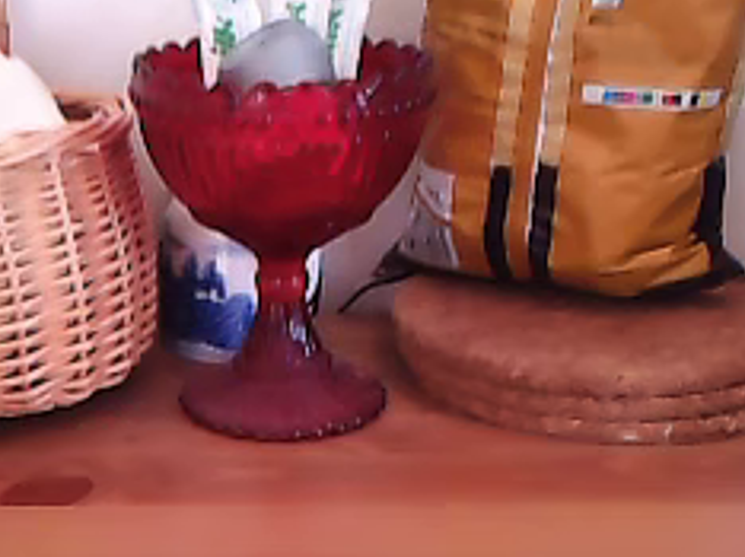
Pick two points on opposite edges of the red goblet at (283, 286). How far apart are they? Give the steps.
Real size ≈ 16.0 cm
Opposite edges: (283, 90), (283, 437)
Apparent size = 437 − 90 = 347 px
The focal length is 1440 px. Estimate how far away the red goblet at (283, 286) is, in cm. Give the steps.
Depth = focal length × real size / apparent size = 1440 × 16.0 / 347 = 66.4 cm
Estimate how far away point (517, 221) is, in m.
0.726
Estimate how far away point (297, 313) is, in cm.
69.3
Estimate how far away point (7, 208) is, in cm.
61.9
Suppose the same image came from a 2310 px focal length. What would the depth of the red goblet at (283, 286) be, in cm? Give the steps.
Depth = focal length × real size / apparent size = 2310 × 16.0 / 347 = 106.5 cm
